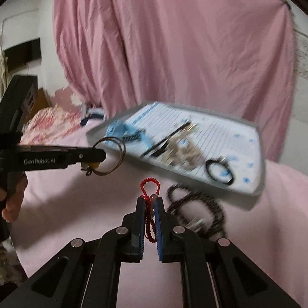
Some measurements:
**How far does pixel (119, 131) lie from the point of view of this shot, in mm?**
Around 311 mm.

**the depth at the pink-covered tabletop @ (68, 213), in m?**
Around 0.174 m.

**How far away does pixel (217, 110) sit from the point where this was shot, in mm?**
Around 704 mm.

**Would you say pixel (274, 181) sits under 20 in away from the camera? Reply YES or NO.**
YES.

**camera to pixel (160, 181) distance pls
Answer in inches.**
Around 8.5 in.

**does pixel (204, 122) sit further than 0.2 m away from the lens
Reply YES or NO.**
YES.

